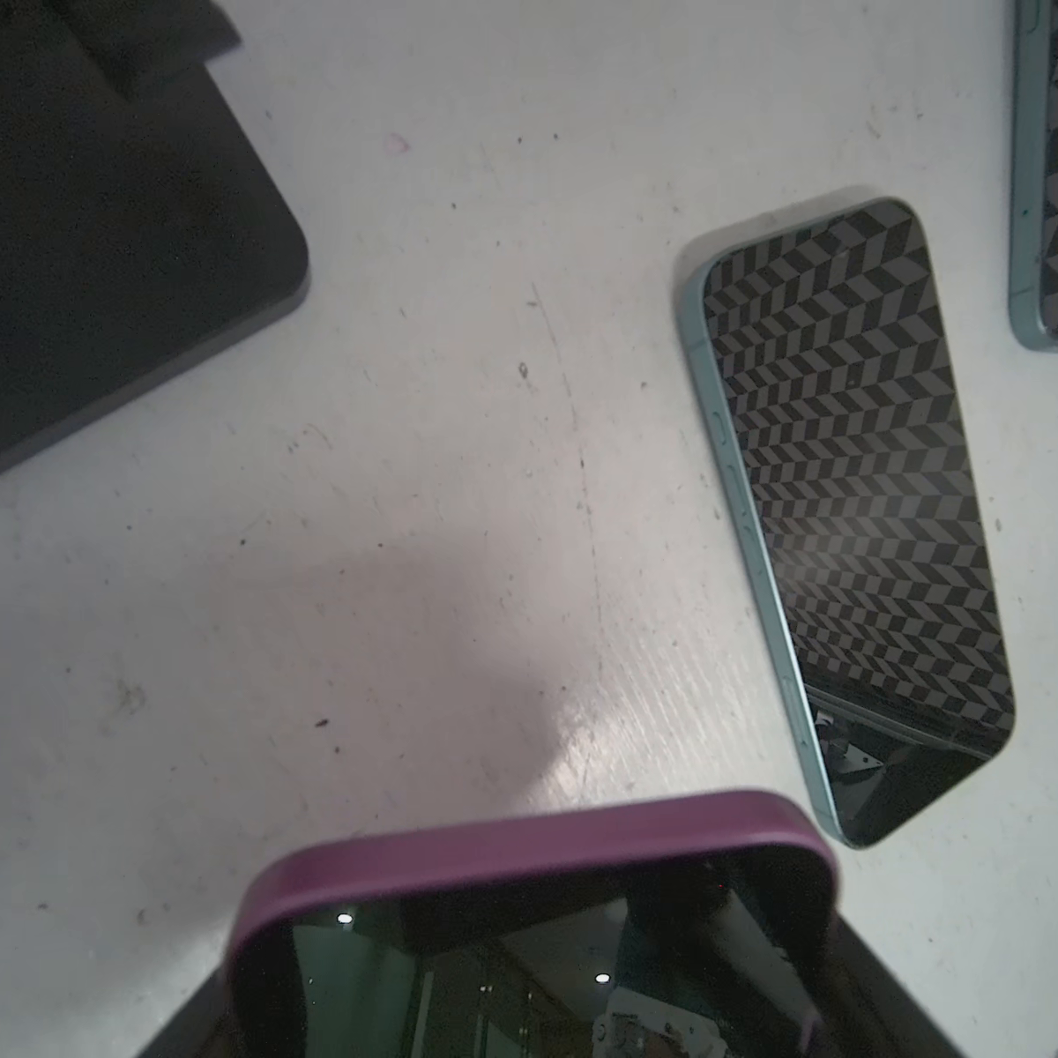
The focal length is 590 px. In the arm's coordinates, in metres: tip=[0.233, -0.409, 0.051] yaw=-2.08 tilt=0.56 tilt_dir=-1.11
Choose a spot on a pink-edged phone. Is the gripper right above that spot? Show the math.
Pink-edged phone: at (360, 942)
Going straight down, the gripper lands at: (468, 832)
Error right in the picture ≈ -0.027 m
Error up in the picture ≈ 0.015 m, after correcting for the viewing angle (in raw pixels, the point is below the landing spot)
Picture right, in the arm's axes = (cos(yaw), sin(yaw)) = (cos(-2.08), sin(-2.08)) = (-0.487, -0.873)
Picture up, in the arm's axes = (-sin(yaw), cos(yaw)) = (0.873, -0.487)
Move = error right × picture right + error up × picture up = -0.027 × (-0.487, -0.873) + 0.015 × (0.873, -0.487) = (0.026, 0.016) m
Goal = tip + move = (0.233, -0.409) + (0.026, 0.016) = (0.259, -0.393) m
Length of the move = √(0.026² + 0.016²) = 0.031 m
Lined up (within 0.02 m)? 0.031 ≥ 0.02, so no
